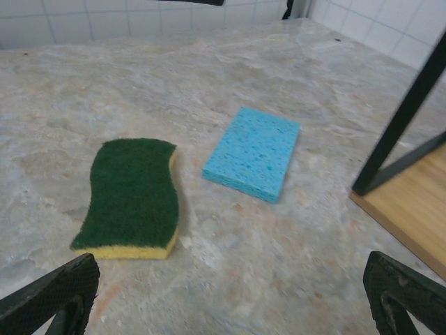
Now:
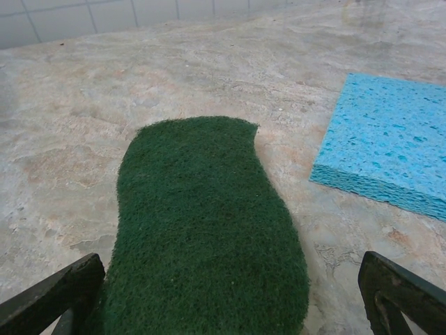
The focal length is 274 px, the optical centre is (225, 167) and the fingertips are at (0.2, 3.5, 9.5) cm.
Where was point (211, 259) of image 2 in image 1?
[134, 214]
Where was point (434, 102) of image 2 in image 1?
[281, 132]
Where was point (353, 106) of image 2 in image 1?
[234, 132]
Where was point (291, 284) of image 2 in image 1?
[168, 226]
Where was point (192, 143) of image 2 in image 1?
[134, 155]
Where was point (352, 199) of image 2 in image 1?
[221, 188]
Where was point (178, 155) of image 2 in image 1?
[125, 162]
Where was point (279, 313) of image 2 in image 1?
[159, 236]
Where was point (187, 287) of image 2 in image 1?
[121, 224]
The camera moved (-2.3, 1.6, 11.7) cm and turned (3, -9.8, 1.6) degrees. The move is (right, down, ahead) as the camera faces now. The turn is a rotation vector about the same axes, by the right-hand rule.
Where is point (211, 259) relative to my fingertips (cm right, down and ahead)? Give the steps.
Match in image 1: (134, 214)
Lens distortion: small
Corrected for the turn = (134, 214) rotated by (-3, 9.8, -1.6) degrees = (185, 229)
Disparity in y = 229 − 259 = -30 px
Pixels from centre = 229 − 167 = 62 px
Depth = (focal length × move down − pixels from centre × move ahead) ÷ disparity = (274 × 1.6 − 62 × 11.7) ÷ (-30) = (438.4 − 725.4) ÷ (-30) = -287 ÷ (-30) = 9.6 cm
Right of the camera = (x − centre x) × depth ÷ focal length = (211 − 225) × 9.6 ÷ 274 = -0.5 cm
Down from the camera = (y − centre y) × depth ÷ focal length = (259 − 167) × 9.6 ÷ 274 = 3.2 cm
Offset = (right, down, depth) − fingertips = (-0.5, 3.2, 9.6) − (0.2, 3.5, 9.5) = (-0.7, -0.3, 0.1) cm
Between the fingers? yes
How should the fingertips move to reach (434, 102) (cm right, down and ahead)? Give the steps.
Match in image 1: (281, 132)
Lens distortion: small
Corrected for the turn = (281, 132) rotated by (-3, 9.8, -1.6) degrees = (331, 143)
Disparity in x = 331 − 434 = -103 px
Pixels from centre = 331 − 225 = 106 px
Depth = (focal length × move right − pixels from centre × move ahead) ÷ disparity = (274 × (-2.3) − 106 × 11.7) ÷ (-103) = (-630.2 − 1240.2) ÷ (-103) = -1870.4 ÷ (-103) = 18.2 cm
Right of the camera ≈ 14.1 cm
Down from the camera ≈ -4.4 cm
Offset = (right, down, depth) − fingertips = (14.1, -4.4, 18.2) − (0.2, 3.5, 9.5) = (13.9, -7.9, 8.7) cm
Between the fingers? no
